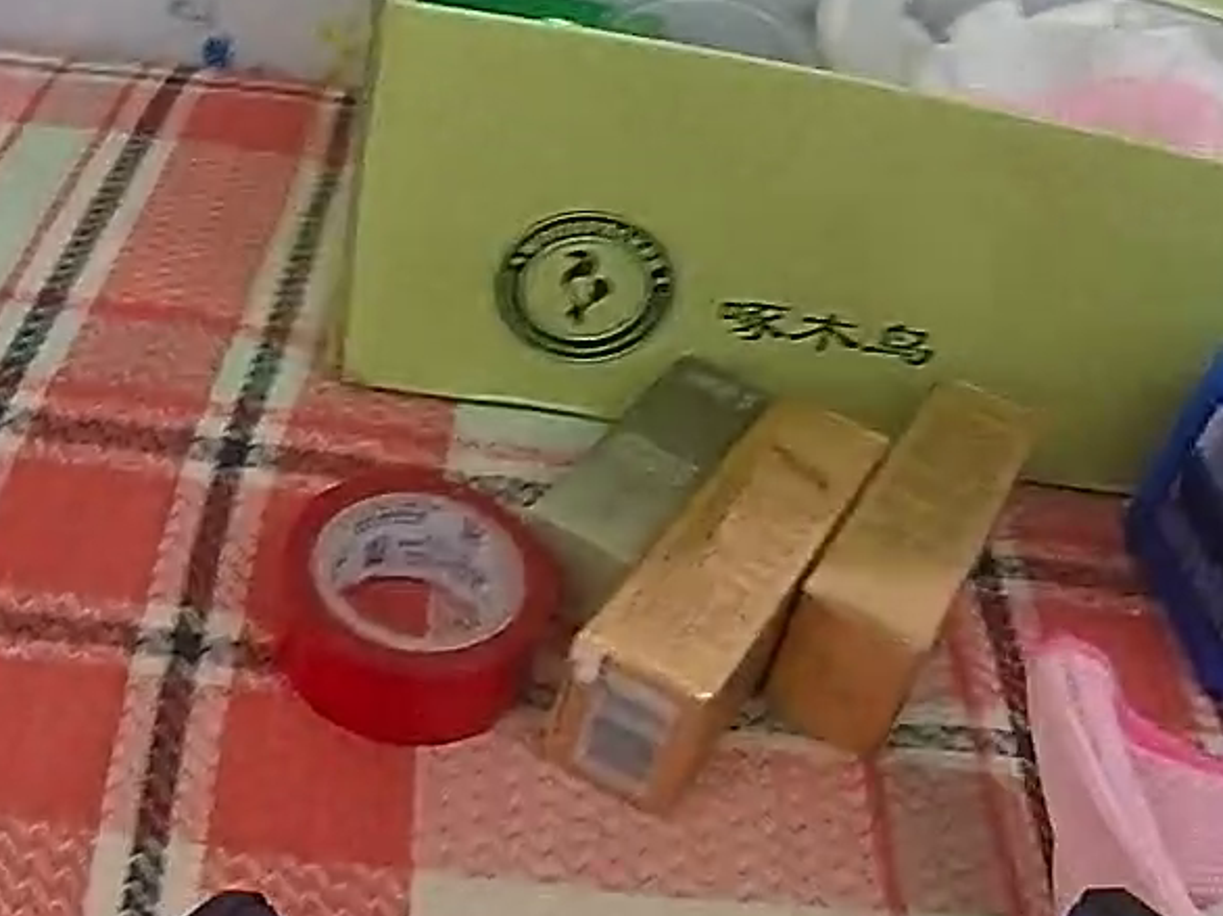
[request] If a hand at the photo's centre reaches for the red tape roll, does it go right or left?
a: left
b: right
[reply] a
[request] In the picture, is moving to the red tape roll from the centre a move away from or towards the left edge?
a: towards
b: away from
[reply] a
